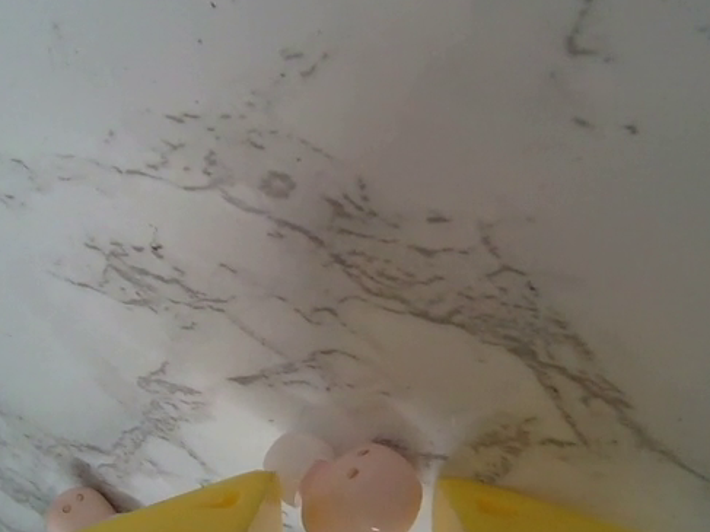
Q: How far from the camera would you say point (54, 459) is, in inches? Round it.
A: ~6 inches
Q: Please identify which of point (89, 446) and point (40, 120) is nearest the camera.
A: Point (40, 120)
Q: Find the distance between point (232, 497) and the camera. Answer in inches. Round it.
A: ~3 inches
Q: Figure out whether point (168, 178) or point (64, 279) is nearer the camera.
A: Point (168, 178)
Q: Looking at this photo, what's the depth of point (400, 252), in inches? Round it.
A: ~3 inches
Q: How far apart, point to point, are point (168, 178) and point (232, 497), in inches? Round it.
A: ~2 inches
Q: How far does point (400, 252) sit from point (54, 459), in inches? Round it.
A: ~5 inches
